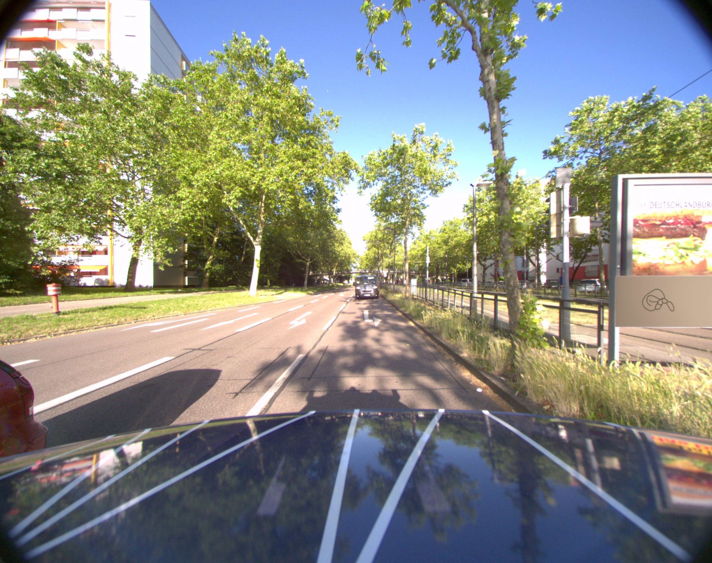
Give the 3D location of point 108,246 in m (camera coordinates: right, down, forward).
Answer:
(-33.95, -5.12, 34.03)

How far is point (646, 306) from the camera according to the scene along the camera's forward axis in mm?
3192

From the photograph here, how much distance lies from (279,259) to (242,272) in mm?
7641

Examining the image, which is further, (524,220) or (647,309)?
(524,220)

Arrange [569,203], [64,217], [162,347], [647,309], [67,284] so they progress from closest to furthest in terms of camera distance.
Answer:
[647,309]
[569,203]
[162,347]
[64,217]
[67,284]

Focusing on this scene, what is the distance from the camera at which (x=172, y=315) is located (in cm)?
1254

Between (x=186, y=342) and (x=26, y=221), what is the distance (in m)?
16.2

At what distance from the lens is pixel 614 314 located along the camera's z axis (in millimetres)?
3249

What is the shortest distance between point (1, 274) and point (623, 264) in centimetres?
2436

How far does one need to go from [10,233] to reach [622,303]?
24697 mm

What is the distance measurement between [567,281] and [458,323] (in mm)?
2736

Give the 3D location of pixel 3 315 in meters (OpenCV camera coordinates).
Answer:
(-14.50, 1.29, 10.24)

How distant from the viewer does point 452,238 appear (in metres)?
43.2

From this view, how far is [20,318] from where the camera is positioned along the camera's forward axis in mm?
9261

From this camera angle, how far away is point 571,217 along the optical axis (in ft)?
17.9

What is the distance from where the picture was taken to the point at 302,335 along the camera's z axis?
8.29 m

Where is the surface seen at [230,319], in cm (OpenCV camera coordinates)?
(-617, 172, 1212)

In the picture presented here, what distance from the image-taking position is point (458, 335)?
6.96 meters

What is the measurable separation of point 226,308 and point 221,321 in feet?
16.5

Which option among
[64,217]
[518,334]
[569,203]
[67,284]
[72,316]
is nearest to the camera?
[518,334]

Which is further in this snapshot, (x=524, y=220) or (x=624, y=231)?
(x=524, y=220)

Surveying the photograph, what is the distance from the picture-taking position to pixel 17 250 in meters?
14.9

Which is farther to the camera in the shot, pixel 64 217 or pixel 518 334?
pixel 64 217
